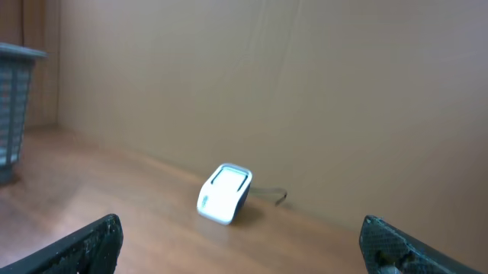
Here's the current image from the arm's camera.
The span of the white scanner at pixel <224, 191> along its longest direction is 14 cm.
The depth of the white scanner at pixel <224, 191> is 55 cm.
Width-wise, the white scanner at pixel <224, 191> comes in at 10 cm.
